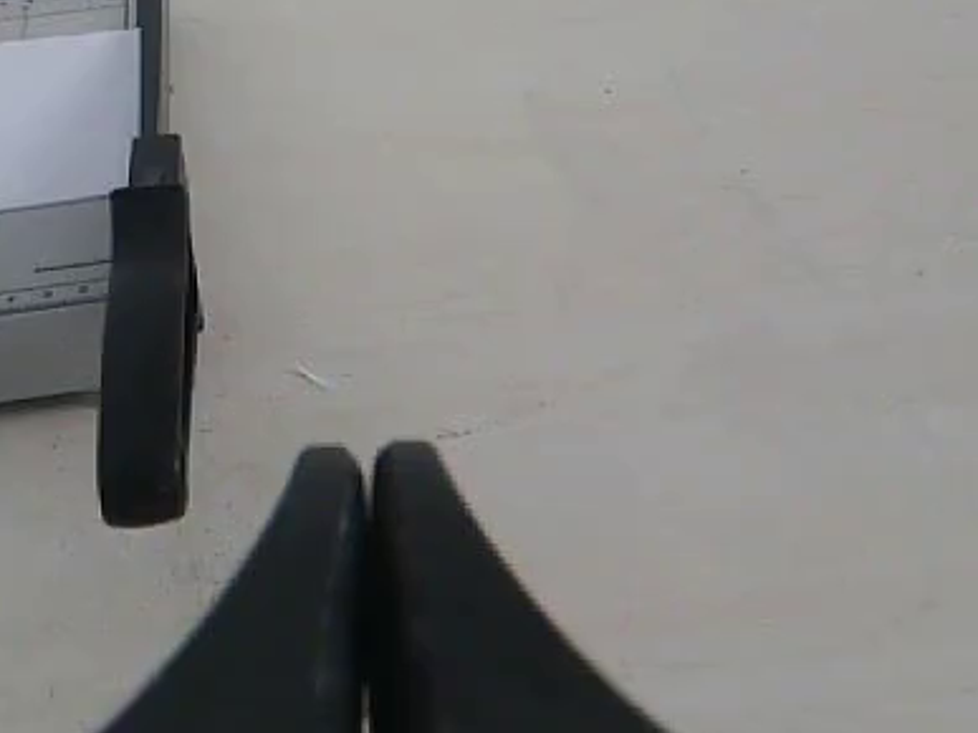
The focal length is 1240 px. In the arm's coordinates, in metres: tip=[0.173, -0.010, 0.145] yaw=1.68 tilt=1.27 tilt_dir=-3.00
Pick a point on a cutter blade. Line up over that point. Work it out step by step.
Cutter blade: pixel (145, 332)
Spot straight below the gripper: below the image
Error right in the image ≈ -0.061 m
Error up in the image ≈ 0.143 m
Image right, in the arm's axes = (cos(yaw), sin(yaw)) = (cos(1.68), sin(1.68)) = (-0.109, 0.994)
Image up, in the arm's axes = (-sin(yaw), cos(yaw)) = (-0.994, -0.109)
Move = error right * image right + error up * image up = -0.061 * (-0.109, 0.994) + 0.143 * (-0.994, -0.109) = (-0.135, -0.076) m
Goal = tip + move = (0.173, -0.010) + (-0.135, -0.076) = (0.038, -0.086) m
Distance to move = sqrt((-0.135)^2 + (-0.076)^2) = 0.155 m
Lined up before the move (within 0.02 m)? 0.155 >= 0.02, so no
